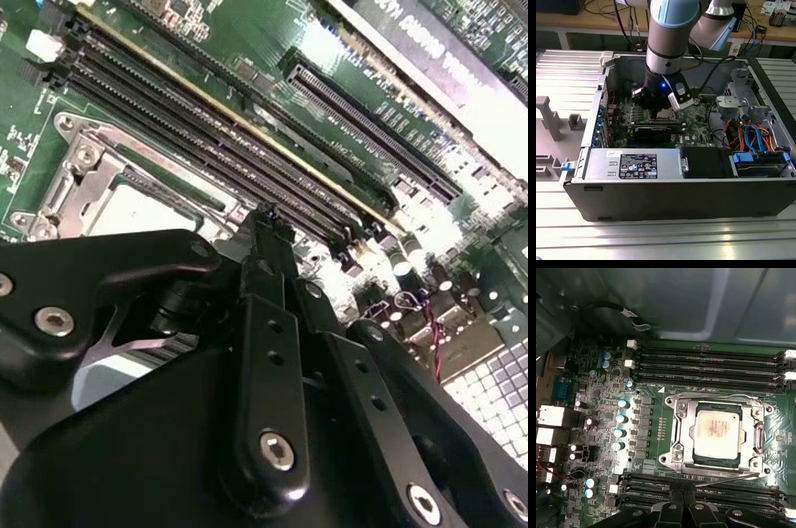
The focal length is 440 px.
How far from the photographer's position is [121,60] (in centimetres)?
15.0

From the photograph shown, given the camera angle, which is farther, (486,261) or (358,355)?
(486,261)

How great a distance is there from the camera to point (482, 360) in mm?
215

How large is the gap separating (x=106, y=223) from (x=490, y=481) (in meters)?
0.163

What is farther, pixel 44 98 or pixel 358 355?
pixel 44 98

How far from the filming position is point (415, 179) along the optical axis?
182 mm

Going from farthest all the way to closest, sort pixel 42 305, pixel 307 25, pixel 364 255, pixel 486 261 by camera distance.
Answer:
1. pixel 486 261
2. pixel 364 255
3. pixel 307 25
4. pixel 42 305

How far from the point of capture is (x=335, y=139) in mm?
178

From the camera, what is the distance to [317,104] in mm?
160

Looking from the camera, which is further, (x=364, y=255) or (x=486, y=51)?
(x=364, y=255)

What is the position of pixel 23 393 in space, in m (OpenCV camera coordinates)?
(-0.039, 0.021, 0.067)

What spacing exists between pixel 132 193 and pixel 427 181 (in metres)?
0.121

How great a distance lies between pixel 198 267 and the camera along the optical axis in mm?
105

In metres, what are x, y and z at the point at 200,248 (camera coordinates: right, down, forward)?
(-0.017, -0.004, 0.113)

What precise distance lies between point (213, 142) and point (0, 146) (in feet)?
0.288

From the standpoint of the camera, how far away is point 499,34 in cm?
15.6

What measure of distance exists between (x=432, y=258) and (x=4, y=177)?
0.663 feet

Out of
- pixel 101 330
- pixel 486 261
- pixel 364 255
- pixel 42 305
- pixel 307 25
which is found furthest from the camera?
pixel 486 261

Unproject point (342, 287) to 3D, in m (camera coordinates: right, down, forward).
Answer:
(0.041, 0.012, 0.230)

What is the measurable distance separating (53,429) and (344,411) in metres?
0.051

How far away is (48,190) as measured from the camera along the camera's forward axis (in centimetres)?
18.1

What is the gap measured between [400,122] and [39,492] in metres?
0.170

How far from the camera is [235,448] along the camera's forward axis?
0.203 feet
